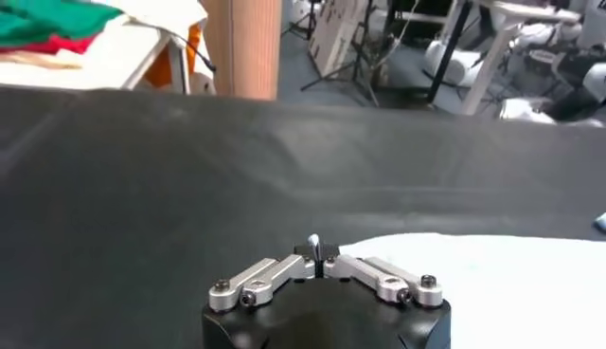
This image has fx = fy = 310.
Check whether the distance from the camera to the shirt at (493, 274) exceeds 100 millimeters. yep
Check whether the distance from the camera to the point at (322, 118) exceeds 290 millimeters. yep
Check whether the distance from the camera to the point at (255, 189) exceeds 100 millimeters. yep
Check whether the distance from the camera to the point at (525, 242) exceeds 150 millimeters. yep
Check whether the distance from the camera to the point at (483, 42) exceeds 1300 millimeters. yep
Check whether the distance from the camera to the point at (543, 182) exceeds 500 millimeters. nope
